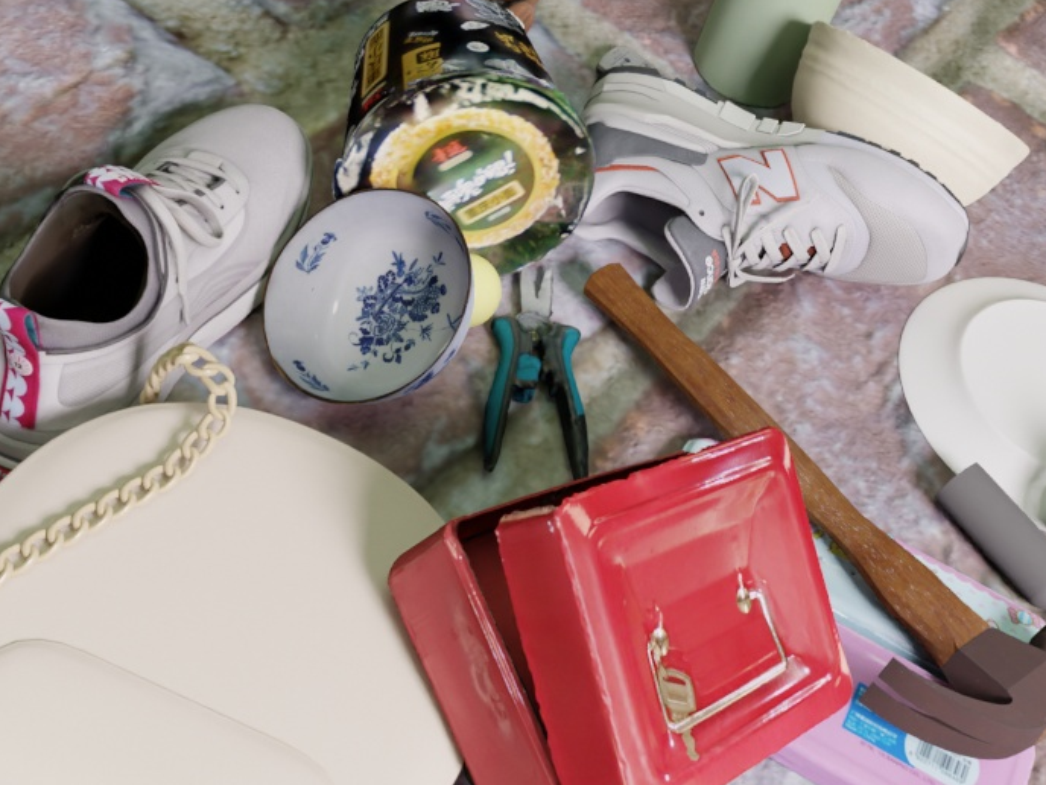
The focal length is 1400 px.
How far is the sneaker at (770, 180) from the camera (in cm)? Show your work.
Opposite edges: (583, 112), (962, 252)
Physical span across the view ≈ 23.1 cm
Apparent span = √((962 - 583)² + (252 - 112)²) = 404 px
Distance from the camera = focal length · physical span / apparent span = 1400 · 23.1 / 404 = 80.0 cm
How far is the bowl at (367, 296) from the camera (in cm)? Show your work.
Opposite edges: (370, 189), (370, 401)
Physical span across the view ≈ 10.7 cm
Apparent span = 401 - 189 = 212 px
Distance from the camera = focal length · physical span / apparent span = 1400 · 10.7 / 212 = 70.7 cm
